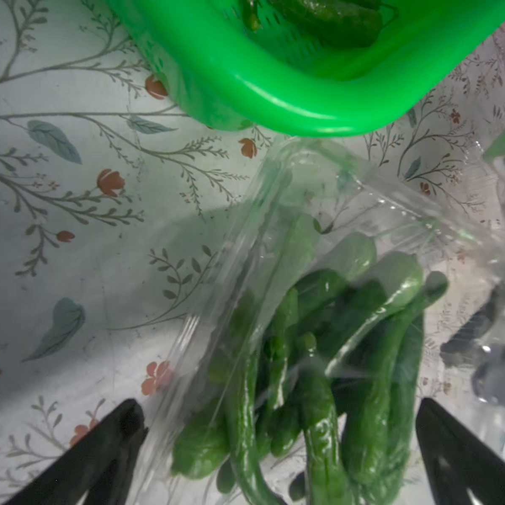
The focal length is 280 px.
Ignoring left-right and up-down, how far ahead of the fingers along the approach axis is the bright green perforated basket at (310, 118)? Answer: Roughly 0.022 meters ahead of the tips.
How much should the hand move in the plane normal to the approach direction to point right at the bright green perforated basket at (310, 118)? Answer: It's 0.009 meters to the right and 0.083 meters up.
